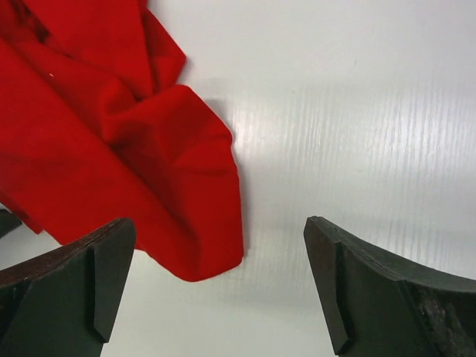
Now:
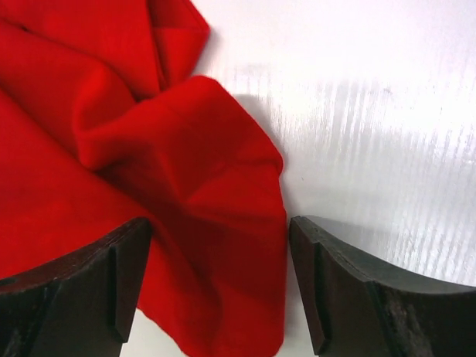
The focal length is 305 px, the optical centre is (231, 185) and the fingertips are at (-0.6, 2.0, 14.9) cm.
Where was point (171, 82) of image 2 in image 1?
[160, 89]
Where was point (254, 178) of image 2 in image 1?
[215, 145]
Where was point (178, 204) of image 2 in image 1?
[166, 165]
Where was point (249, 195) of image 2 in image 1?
[213, 155]
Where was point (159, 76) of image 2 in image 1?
[152, 86]
